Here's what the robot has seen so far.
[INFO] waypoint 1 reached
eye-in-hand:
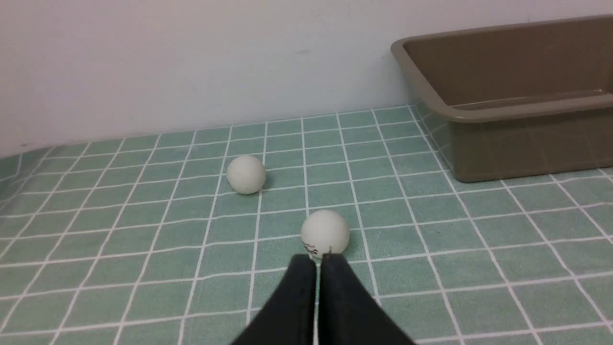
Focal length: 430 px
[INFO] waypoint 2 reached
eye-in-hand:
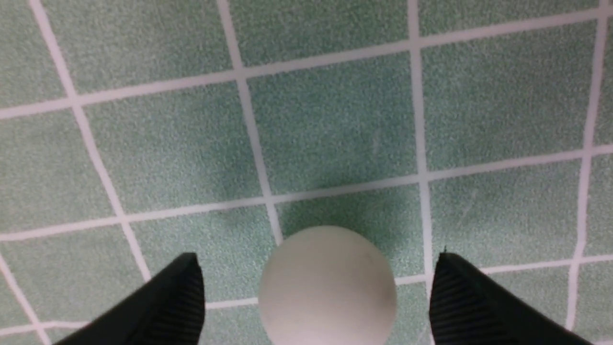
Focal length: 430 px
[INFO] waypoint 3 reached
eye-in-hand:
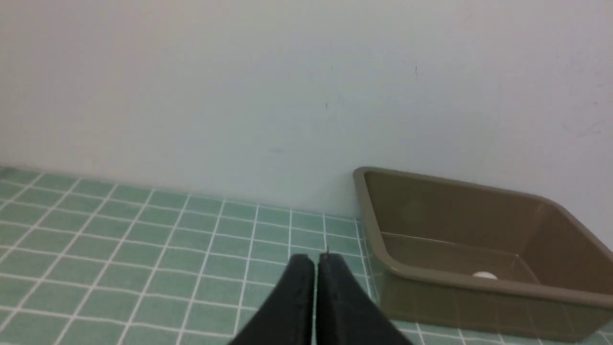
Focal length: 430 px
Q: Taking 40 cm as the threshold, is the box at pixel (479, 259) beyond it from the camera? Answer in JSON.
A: {"value": true}
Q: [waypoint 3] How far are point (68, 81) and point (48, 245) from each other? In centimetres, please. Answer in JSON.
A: {"value_cm": 19.6}
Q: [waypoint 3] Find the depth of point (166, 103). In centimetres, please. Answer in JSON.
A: {"value_cm": 53.0}
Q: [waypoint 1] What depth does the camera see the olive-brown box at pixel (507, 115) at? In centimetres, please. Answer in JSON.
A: {"value_cm": 35.5}
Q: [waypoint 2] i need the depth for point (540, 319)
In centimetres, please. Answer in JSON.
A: {"value_cm": 8.2}
